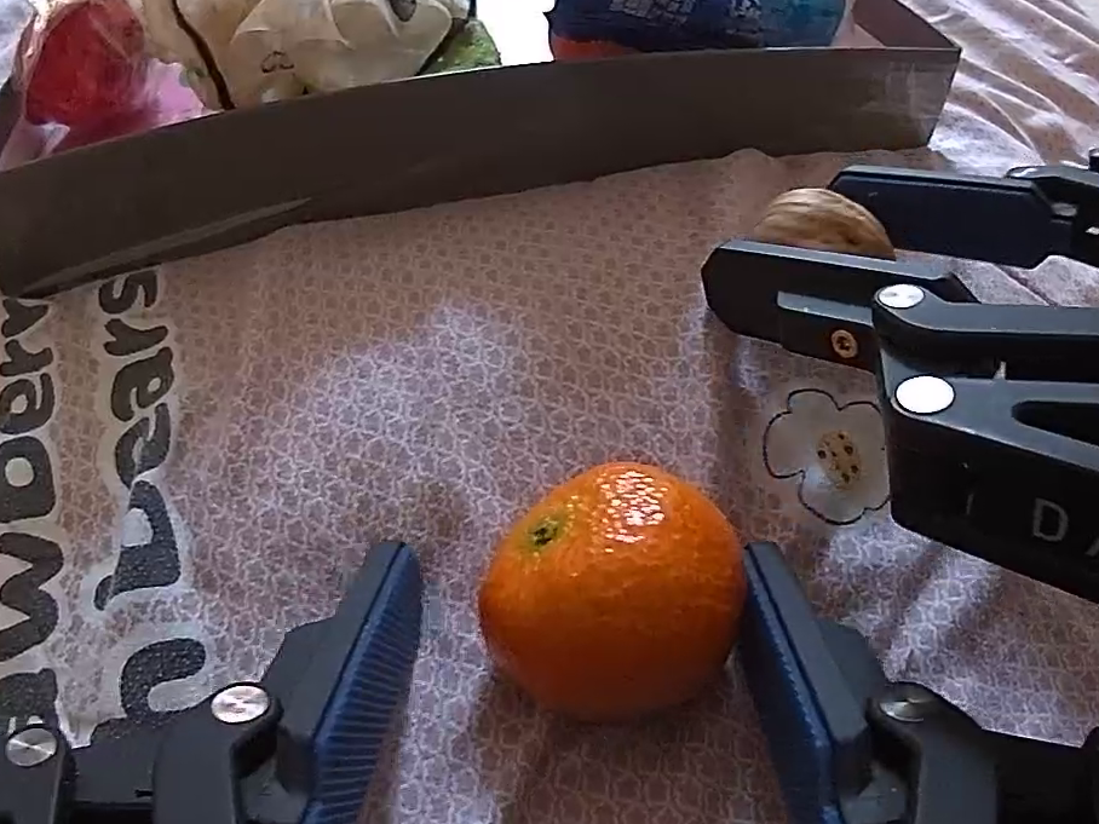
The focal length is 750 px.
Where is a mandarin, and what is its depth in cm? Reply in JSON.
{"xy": [614, 608], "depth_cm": 9.6}
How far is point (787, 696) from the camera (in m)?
0.083
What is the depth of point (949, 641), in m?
0.118
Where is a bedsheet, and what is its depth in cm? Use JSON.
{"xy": [257, 384], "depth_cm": 13.8}
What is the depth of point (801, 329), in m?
0.127
